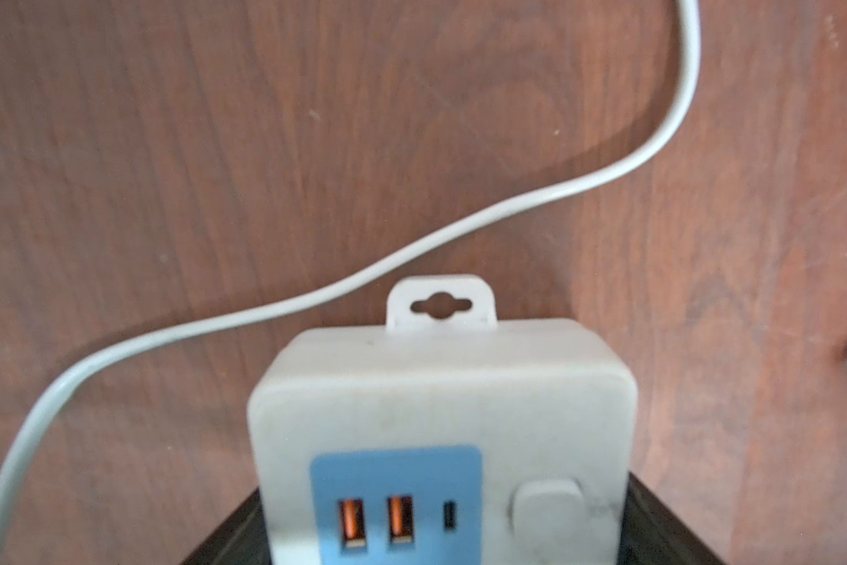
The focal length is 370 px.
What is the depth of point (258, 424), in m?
0.06
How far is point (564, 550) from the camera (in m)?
0.07
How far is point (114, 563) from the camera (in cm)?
10.9
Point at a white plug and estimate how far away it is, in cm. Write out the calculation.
Pixel: (443, 439)
Edges: (250, 436), (631, 436)
Span in the image = 631 - 250 = 381 px
Physical span: about 6.9 cm
Distance = focal length * physical span / span in the image = 370 * 6.9 / 381 = 6.7 cm
